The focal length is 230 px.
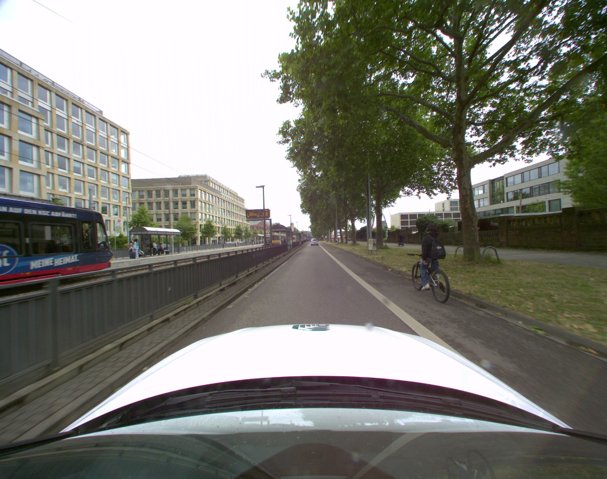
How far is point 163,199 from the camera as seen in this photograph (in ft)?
233

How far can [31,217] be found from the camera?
8527mm

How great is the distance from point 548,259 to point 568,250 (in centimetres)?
555

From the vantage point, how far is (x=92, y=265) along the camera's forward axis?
1088 centimetres

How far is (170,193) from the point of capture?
71.2 meters

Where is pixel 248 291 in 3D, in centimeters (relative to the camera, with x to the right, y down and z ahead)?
(-181, 159, 688)

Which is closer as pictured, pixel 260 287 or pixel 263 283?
pixel 260 287

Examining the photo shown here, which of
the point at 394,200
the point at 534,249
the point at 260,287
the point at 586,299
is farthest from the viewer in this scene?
the point at 394,200

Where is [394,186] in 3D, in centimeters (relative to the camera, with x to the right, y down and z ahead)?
(917, -538, 2399)

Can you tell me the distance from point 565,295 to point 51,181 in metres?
64.0

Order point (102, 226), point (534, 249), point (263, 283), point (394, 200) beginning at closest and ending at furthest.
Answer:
point (263, 283), point (102, 226), point (534, 249), point (394, 200)

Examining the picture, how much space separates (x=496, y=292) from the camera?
5.35 meters

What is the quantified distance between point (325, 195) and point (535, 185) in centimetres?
5236

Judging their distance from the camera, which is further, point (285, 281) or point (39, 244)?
point (39, 244)

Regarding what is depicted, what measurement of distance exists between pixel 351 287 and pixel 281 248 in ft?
43.9

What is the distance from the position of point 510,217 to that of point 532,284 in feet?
52.4

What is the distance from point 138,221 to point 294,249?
2770 centimetres

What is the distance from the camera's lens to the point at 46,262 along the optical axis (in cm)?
894

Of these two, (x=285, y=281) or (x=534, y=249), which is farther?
(x=534, y=249)

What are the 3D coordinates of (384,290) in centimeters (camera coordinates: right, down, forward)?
(219, 146, 644)

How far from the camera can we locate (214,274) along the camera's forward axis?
6163 millimetres

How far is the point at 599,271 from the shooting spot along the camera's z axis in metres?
6.99

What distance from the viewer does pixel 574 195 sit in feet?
70.1
